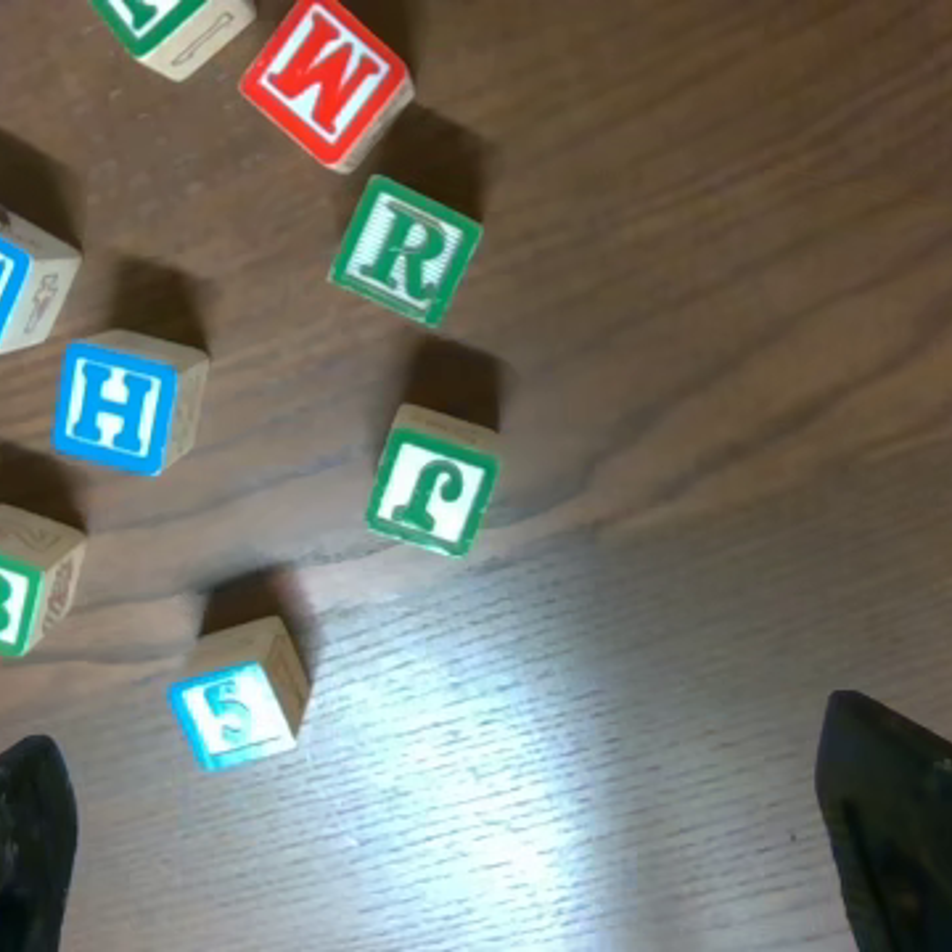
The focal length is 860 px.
If the arm swaps the places of the green block at pixel (411, 241) and the cube at pixel (11, 556), which way does the cube at pixel (11, 556) travel in the image, left or right? right
Using pixel coordinates with the origin at the top-left corner, does the cube at pixel (11, 556) have a smaller x value than the green block at pixel (411, 241)? yes
